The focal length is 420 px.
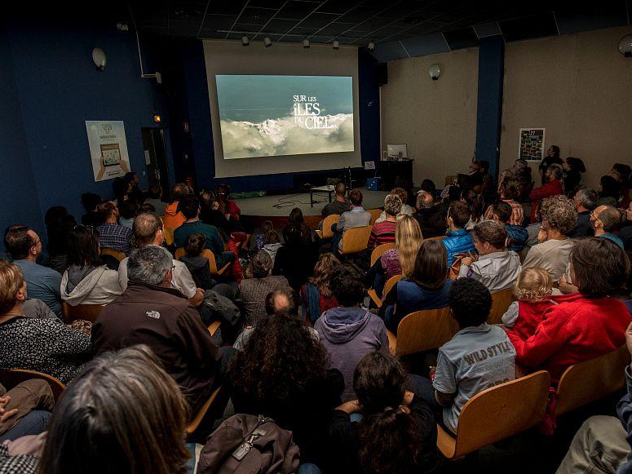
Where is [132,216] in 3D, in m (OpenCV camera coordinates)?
(-2.39, -0.27, 5.45)

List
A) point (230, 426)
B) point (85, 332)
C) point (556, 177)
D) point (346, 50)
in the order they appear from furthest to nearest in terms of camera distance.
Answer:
point (346, 50) > point (556, 177) > point (85, 332) > point (230, 426)

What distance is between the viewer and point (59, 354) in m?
2.12

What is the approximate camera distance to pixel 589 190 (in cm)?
440

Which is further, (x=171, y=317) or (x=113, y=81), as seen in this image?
(x=113, y=81)

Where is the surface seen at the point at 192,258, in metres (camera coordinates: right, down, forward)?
(-1.11, 0.19, 3.74)

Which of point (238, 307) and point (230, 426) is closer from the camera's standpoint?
point (230, 426)

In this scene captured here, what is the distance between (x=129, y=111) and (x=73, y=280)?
560 cm

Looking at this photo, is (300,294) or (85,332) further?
(300,294)

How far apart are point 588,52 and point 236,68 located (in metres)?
7.60

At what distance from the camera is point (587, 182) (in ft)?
27.1

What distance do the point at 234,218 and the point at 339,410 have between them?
4901mm

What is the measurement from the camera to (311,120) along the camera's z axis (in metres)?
11.4

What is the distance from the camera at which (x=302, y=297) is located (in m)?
3.56

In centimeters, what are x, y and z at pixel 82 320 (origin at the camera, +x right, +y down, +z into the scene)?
(-167, 60, 299)

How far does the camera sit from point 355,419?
1910mm

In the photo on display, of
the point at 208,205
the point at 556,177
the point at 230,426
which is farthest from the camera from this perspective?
the point at 556,177

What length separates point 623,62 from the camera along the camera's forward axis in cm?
745

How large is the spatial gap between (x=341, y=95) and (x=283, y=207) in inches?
162

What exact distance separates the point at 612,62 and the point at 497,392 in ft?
27.4

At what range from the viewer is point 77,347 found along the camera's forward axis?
215 centimetres

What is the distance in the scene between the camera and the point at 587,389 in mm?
2142

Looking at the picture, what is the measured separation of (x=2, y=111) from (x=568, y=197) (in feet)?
26.5
